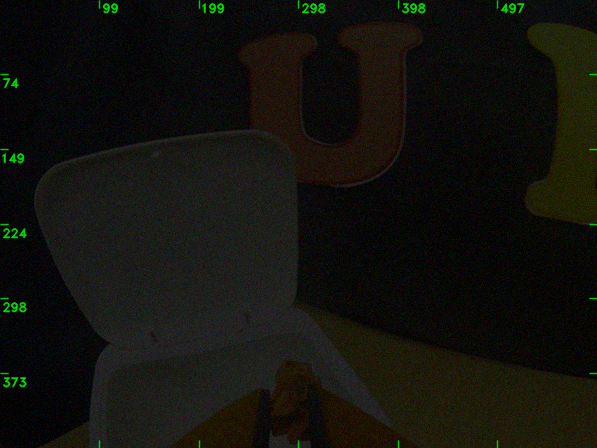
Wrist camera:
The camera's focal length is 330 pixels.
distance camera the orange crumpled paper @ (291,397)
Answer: 12.8 cm
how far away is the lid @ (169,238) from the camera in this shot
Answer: 23.2 cm
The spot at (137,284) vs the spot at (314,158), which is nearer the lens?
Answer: The spot at (137,284)
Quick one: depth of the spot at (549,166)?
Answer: 33.1 cm
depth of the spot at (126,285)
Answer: 23.2 cm
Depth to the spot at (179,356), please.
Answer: 26.3 cm
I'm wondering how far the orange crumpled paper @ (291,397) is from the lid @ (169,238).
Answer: 16.1 cm
